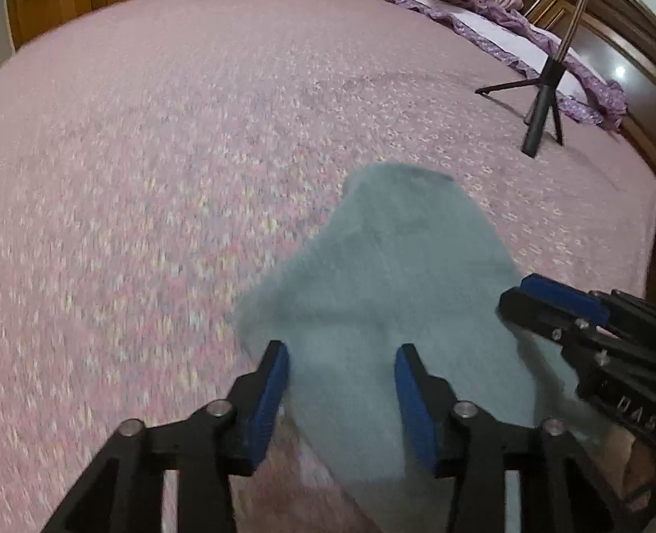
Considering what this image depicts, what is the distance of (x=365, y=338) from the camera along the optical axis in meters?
0.117

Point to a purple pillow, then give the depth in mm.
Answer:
(526, 40), 514 mm

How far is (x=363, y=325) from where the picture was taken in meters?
0.119

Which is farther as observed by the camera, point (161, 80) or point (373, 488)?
point (161, 80)

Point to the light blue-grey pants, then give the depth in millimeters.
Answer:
(392,270), 134 millimeters

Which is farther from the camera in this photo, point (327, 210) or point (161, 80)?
point (161, 80)

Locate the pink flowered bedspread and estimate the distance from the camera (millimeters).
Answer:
[152, 155], 184 millimeters

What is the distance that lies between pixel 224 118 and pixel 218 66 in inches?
4.63

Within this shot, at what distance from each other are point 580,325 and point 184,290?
0.181 metres

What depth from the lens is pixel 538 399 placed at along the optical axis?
4.49 inches

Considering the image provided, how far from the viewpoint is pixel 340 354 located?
0.369 feet

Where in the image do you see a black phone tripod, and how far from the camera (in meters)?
(544, 105), 0.278 meters

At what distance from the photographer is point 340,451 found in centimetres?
9.8

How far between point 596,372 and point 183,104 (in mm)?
326

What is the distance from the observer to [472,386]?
0.381 feet

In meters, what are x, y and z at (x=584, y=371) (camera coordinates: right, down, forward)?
(0.099, 0.041, 0.082)

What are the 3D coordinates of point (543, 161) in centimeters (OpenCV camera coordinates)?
(25.4, -12.7, 28.1)

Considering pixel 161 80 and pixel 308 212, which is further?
pixel 161 80

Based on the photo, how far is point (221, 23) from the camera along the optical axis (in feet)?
1.183

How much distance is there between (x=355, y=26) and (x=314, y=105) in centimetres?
33.9

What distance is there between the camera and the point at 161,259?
148 millimetres
